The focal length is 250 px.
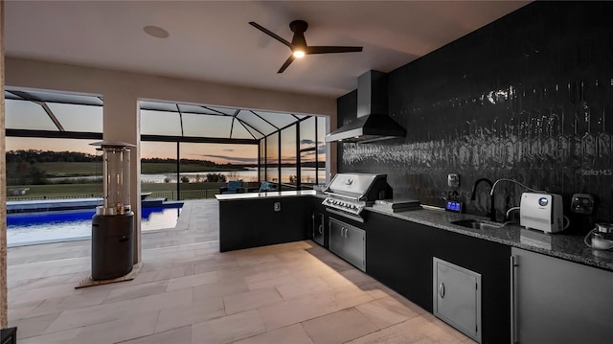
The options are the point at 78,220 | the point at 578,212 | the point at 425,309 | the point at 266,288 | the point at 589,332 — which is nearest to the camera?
the point at 589,332

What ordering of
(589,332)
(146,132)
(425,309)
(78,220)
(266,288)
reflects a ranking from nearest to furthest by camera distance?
(589,332) < (425,309) < (266,288) < (78,220) < (146,132)

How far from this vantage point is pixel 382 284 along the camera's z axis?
282 centimetres

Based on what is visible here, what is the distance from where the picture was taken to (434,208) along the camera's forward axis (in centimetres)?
294

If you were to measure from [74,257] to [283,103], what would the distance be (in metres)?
4.01

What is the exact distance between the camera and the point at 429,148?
303cm

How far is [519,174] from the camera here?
2.17 m

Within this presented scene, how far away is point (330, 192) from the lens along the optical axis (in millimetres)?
3904

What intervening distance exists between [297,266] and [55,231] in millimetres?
5682

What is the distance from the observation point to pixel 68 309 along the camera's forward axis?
2.34 metres

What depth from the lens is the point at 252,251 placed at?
3955 mm

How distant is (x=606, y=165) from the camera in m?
1.68

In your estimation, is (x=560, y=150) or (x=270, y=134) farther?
(x=270, y=134)

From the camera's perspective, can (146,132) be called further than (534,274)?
Yes

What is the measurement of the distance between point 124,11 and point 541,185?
148 inches

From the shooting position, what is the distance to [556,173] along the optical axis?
1935mm

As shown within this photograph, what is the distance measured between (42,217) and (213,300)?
885 cm

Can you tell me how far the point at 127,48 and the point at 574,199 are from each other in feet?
14.2

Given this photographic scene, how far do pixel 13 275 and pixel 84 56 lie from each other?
2791 millimetres

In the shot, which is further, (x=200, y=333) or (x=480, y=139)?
(x=480, y=139)

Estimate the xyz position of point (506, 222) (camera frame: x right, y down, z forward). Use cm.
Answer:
(172, 44, 216)

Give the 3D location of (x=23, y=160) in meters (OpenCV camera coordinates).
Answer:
(-8.77, -0.36, 7.78)

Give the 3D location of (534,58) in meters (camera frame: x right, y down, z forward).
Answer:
(1.88, -0.93, 2.06)
